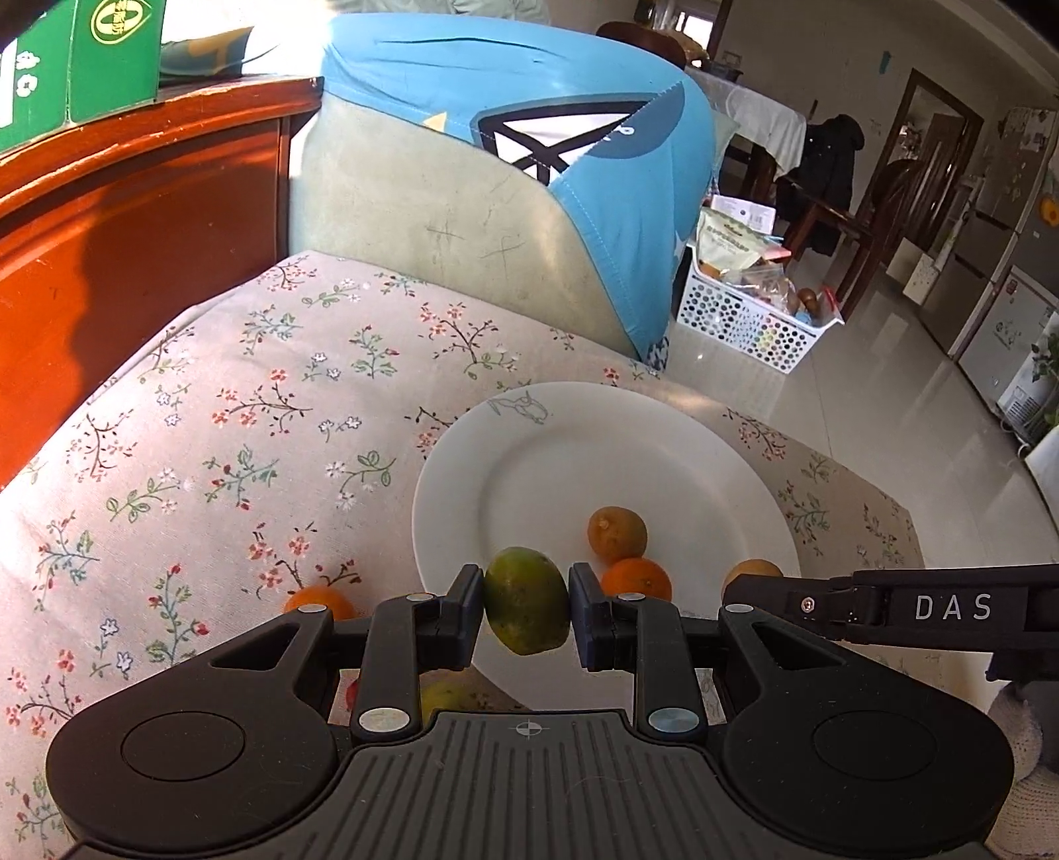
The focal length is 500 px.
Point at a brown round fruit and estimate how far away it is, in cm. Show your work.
Pixel: (615, 530)
Endpoints: (588, 541), (645, 525)
Size in the image = √((645 − 588)² + (541 − 525)²) = 59 px
Physical size ≈ 2.7 cm
Depth = focal length × physical size / size in the image = 500 × 2.7 / 59 = 22.9 cm
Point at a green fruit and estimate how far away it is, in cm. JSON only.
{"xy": [527, 604], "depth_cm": 12.9}
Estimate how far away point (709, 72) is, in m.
1.71
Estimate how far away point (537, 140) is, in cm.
27.6
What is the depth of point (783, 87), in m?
3.03
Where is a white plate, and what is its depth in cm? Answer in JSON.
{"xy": [520, 473], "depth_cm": 25.7}
